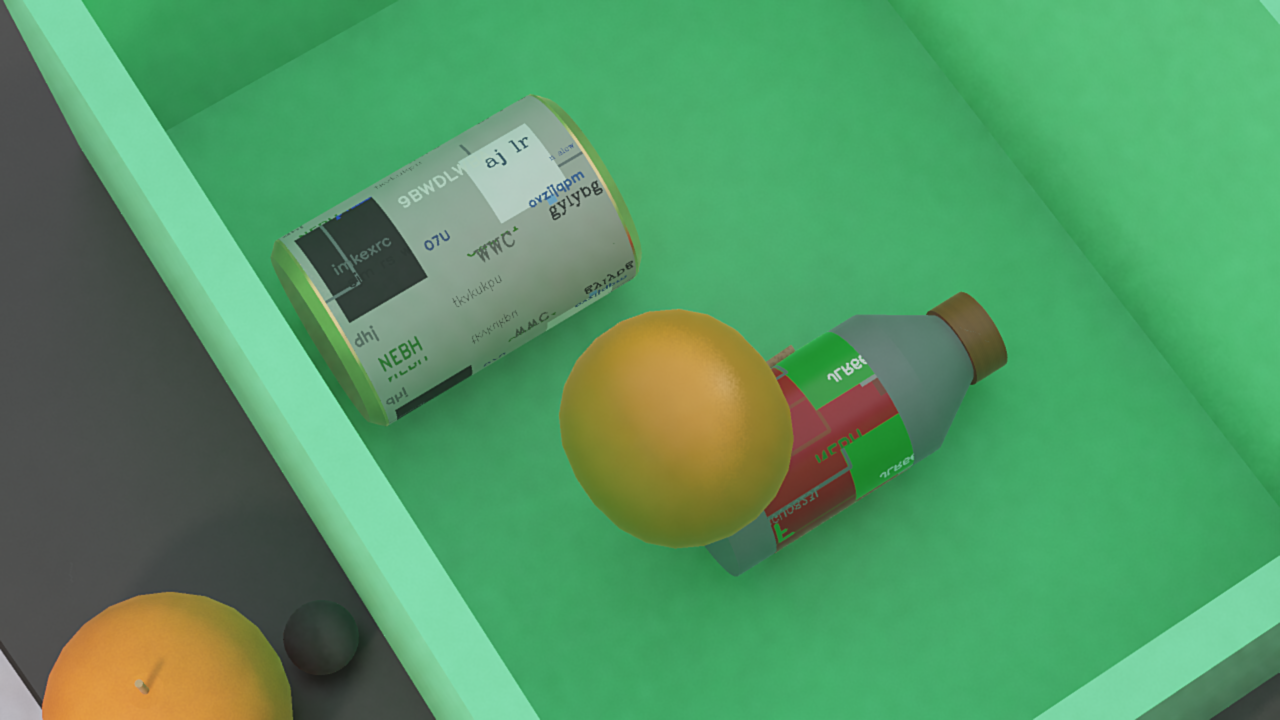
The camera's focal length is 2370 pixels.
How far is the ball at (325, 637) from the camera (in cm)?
79.0
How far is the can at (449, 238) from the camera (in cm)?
80.1
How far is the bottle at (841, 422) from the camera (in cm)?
80.0
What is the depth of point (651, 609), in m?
0.816
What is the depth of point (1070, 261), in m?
0.861
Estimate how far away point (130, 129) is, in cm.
64.0
